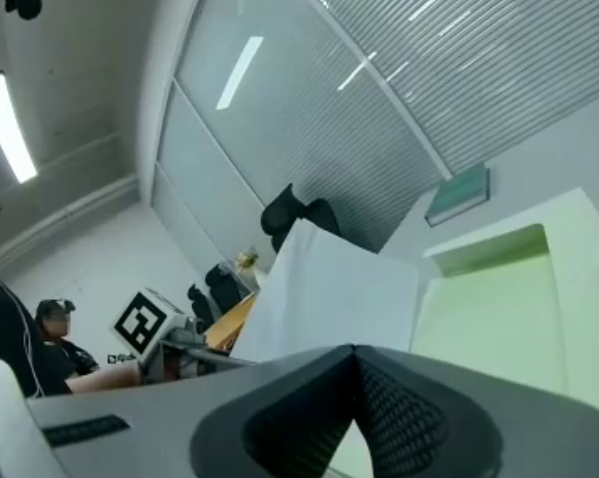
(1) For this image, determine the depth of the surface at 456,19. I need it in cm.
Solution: 56 centimetres
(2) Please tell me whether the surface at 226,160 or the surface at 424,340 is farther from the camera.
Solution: the surface at 226,160
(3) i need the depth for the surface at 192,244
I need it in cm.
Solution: 314 centimetres
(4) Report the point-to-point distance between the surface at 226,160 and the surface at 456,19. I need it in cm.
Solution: 160 centimetres
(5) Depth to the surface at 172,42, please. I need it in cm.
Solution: 154 centimetres
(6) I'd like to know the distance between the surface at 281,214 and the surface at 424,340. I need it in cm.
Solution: 115 centimetres
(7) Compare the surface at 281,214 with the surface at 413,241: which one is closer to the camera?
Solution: the surface at 413,241
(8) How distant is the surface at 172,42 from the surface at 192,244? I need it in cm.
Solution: 219 centimetres
